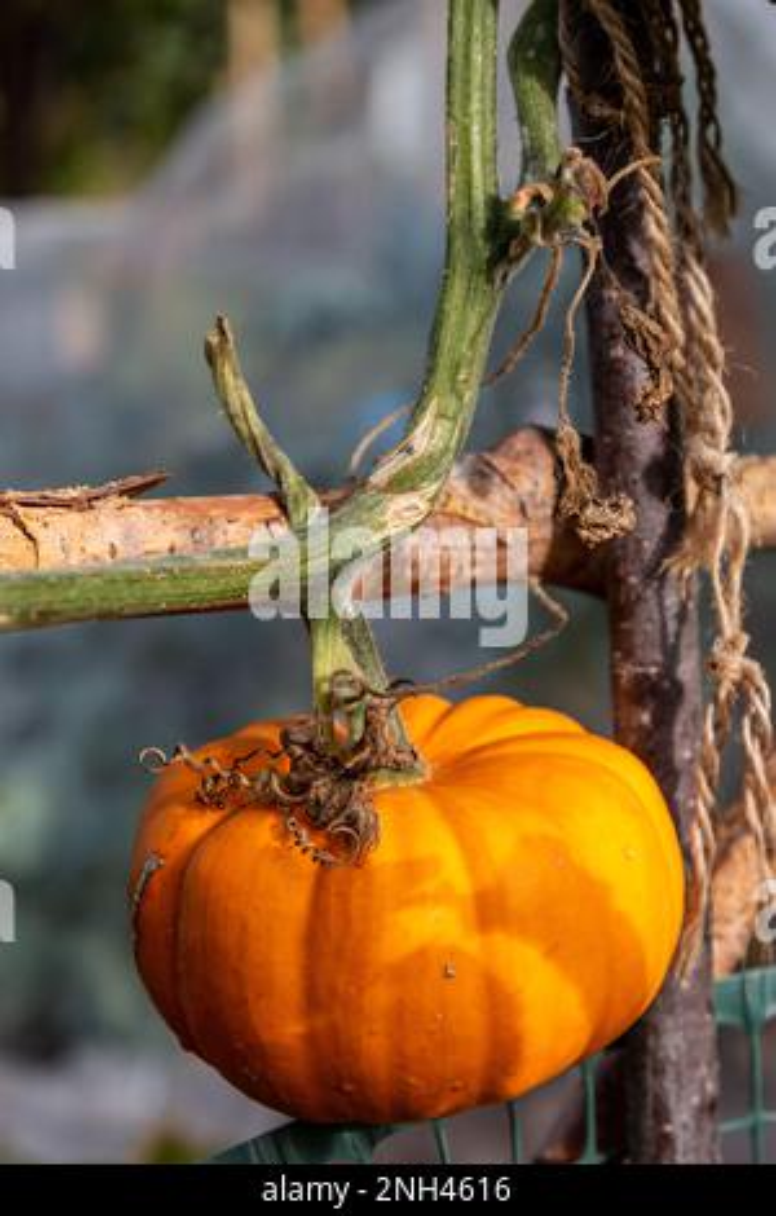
- Depth reading at the orange pumpkin at (417, 924) (centimeters)?
- About 48.7 cm
- The surface at (342, 1041) — depth (centimeters)?
- About 49.4 cm
- Please compute the straight-line distance between the surface at (459, 143) and the orange pumpkin at (417, 924). Give it in centimeters.
- About 14.9 cm
- Next, the distance between the surface at (342, 1041) and the surface at (469, 498). Give it in centimeters.
- About 12.6 cm
